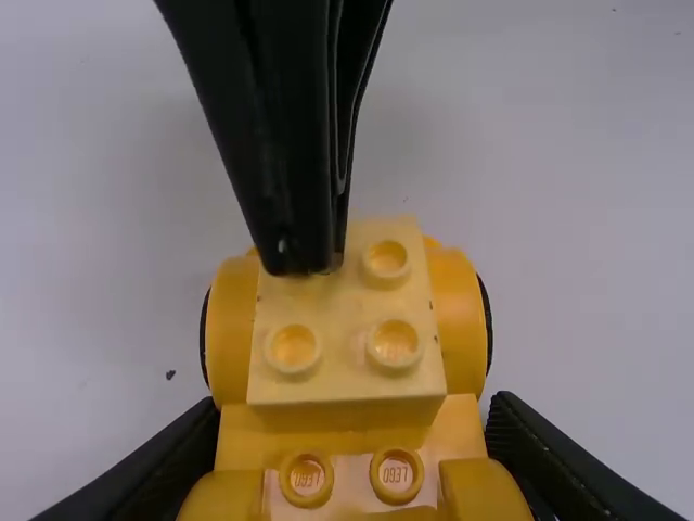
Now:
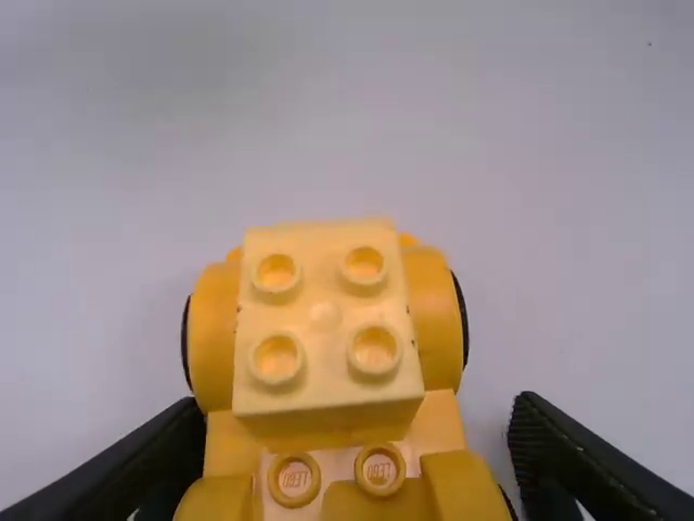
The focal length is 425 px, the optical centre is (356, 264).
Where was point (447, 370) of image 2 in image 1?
moved
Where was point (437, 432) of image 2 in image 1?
moved
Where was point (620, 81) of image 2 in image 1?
[586, 44]
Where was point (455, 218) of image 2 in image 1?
[430, 161]
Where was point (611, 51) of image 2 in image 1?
[578, 18]
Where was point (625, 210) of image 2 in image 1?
[586, 151]
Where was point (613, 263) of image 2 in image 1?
[574, 195]
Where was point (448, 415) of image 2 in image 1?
moved
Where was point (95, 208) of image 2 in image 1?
[98, 159]
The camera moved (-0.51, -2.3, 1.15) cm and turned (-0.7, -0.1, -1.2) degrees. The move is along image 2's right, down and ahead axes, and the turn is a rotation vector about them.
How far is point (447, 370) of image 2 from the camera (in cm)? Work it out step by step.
In image 1: it moved, so can't triangulate
Depth by eye ~ 8.3 cm
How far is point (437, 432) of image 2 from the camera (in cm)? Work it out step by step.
In image 1: it moved, so can't triangulate
Depth by eye ~ 8.0 cm
